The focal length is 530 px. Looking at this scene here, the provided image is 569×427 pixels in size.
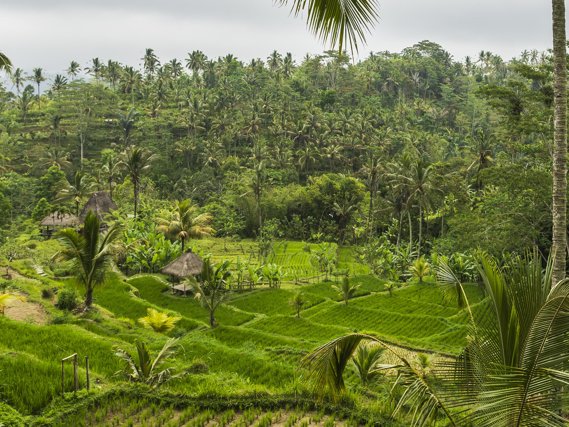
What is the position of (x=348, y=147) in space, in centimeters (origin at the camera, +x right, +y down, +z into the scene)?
(601, -615, 4734)

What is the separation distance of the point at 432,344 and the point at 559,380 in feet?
51.8

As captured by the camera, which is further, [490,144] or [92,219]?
[490,144]

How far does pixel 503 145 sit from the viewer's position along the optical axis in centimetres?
3113

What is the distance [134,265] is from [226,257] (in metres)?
5.49

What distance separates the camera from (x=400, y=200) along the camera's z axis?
120 feet

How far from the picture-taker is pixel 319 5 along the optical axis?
2671 mm

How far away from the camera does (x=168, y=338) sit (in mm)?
14709

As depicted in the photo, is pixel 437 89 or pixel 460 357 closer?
pixel 460 357

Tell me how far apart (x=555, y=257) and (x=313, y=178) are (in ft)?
119

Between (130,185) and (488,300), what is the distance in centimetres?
4242

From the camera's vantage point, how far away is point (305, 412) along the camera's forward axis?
30.1ft

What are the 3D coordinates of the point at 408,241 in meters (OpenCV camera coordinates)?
(8.63, 1.83, 35.90)

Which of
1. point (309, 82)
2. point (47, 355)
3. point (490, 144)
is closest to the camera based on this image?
point (47, 355)

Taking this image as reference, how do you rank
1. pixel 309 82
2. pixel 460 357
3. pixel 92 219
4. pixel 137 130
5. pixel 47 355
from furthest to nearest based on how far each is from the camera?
pixel 309 82, pixel 137 130, pixel 92 219, pixel 47 355, pixel 460 357

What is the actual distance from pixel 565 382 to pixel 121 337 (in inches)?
627

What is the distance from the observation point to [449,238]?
105 feet

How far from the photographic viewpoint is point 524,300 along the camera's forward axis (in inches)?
155

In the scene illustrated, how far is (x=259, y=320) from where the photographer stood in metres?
23.0

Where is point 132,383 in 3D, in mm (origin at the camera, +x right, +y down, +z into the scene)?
(-2727, 3085, 11212)

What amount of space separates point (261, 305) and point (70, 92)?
3746cm

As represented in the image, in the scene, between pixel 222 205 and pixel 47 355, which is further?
pixel 222 205

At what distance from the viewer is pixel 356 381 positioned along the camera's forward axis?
12666mm
